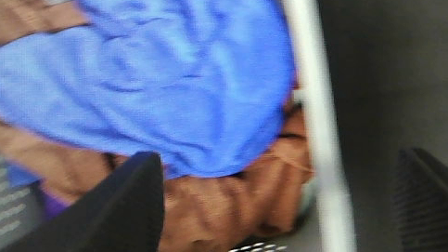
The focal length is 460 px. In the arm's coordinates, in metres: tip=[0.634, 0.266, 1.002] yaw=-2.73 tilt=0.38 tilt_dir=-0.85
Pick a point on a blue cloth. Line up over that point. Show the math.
Blue cloth: at (159, 55)
Spot straight below the gripper: (306, 102)
Gap right in the picture ≈ -0.103 m
Gap up in the picture ≈ 0.034 m
Picture right, in the arm's axes = (cos(yaw), sin(yaw)) = (cos(-2.73), sin(-2.73)) = (-0.916, -0.400)
Picture up, in the arm's axes = (-sin(yaw), cos(yaw)) = (0.400, -0.916)
Move = gap right · picture right + gap up · picture up = -0.103 · (-0.916, -0.400) + 0.034 · (0.400, -0.916) = (0.108, 0.010) m
Target = tip + move = (0.634, 0.266) + (0.108, 0.010) = (0.742, 0.276) m
Length of the move = √(0.108² + 0.010²) = 0.108 m
Lined up to begin with (within 0.02 m)? 0.108 ≥ 0.02, so no
